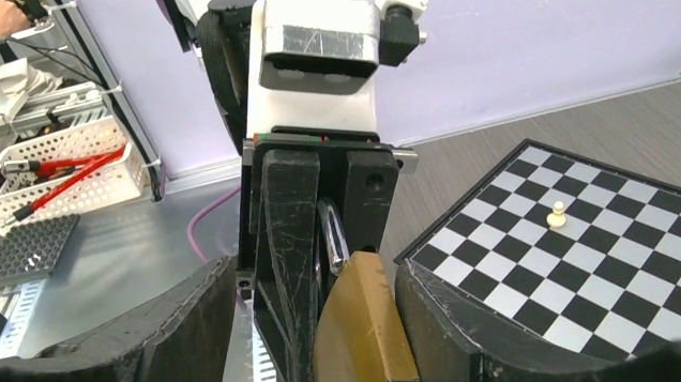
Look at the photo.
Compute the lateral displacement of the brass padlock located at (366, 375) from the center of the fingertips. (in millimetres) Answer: right 14 mm
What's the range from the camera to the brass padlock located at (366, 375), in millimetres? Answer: 121 mm
